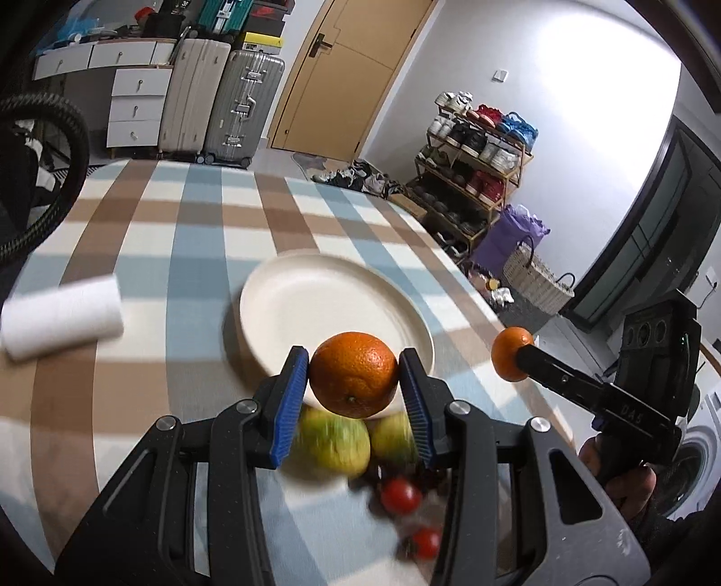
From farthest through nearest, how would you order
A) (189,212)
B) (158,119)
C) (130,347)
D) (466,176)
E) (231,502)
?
(466,176) → (158,119) → (189,212) → (130,347) → (231,502)

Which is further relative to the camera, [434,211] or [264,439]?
[434,211]

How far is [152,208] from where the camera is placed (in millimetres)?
331

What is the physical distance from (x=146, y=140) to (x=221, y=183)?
5.057 feet

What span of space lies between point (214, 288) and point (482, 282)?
3.322 feet

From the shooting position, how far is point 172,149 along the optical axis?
1402 millimetres

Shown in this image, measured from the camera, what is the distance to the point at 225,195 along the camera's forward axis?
0.44 meters

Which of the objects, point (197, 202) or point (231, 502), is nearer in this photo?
point (231, 502)

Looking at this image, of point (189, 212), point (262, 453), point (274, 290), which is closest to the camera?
point (262, 453)

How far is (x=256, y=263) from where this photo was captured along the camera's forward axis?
346 millimetres

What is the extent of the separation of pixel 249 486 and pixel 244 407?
0.096 feet

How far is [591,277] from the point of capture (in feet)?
5.95

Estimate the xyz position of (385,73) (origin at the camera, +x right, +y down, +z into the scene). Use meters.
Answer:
(0.325, -2.081, 2.166)

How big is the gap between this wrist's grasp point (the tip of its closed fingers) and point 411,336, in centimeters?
23.0

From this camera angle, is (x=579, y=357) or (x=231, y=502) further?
(x=579, y=357)

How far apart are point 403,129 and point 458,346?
2.60m

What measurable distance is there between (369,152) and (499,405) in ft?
9.73

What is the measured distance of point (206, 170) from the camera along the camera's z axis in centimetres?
48.2

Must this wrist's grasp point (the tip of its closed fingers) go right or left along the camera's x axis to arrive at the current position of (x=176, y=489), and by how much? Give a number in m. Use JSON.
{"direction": "left", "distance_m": 0.044}

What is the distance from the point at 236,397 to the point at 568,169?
2.06m

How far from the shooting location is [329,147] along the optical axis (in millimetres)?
2585

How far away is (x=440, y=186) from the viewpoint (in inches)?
76.91

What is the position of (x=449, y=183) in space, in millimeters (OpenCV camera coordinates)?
(675, -696, 1769)

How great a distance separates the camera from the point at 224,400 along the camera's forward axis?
0.663 ft

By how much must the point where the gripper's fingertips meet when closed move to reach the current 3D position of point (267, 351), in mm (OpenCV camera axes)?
(-83, 31, 123)

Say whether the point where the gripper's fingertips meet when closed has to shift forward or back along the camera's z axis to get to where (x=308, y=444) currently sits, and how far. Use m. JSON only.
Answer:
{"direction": "forward", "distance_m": 0.039}

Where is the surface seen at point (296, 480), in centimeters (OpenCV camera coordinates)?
(-4.5, 15.6, 17.5)
